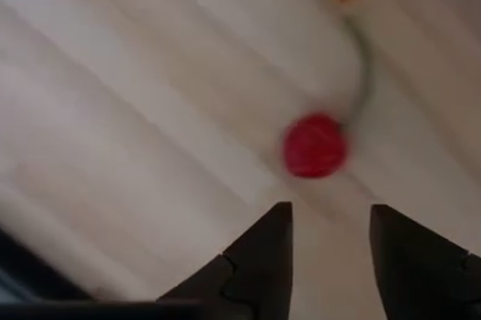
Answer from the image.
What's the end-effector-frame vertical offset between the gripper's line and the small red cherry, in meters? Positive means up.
0.01
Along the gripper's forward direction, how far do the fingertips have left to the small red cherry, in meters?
0.04
